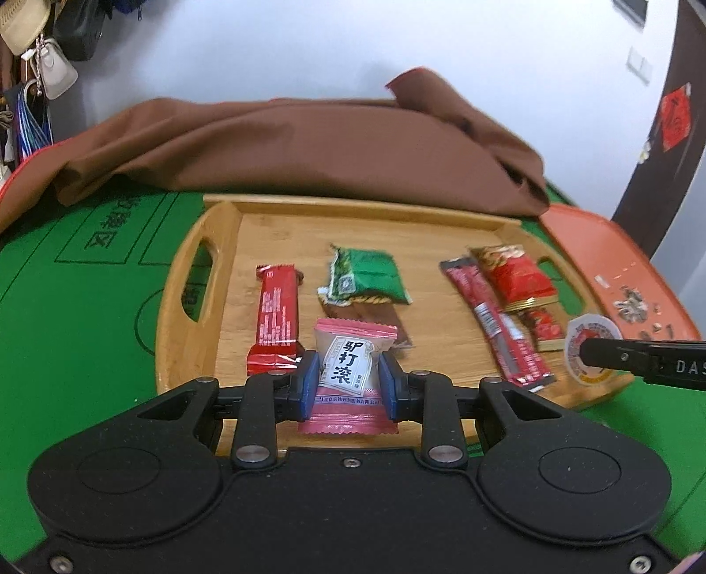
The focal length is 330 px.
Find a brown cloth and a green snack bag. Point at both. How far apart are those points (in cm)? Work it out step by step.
Brown cloth: at (422, 146), depth ≈ 44.9 cm
Green snack bag: at (358, 272), depth ≈ 24.5 cm
Offset across the image ≈ 21.3 cm
Depth offset = 44.9 − 24.5 = 20.4 cm
Distance = √(offset across the image² + depth offset²) = √(21.3² + 20.4²) = 29.5 cm
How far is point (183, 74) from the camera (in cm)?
68.2
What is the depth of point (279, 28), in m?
0.648
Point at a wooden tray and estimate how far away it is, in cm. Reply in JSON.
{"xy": [246, 232], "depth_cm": 30.1}
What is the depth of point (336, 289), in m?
0.242
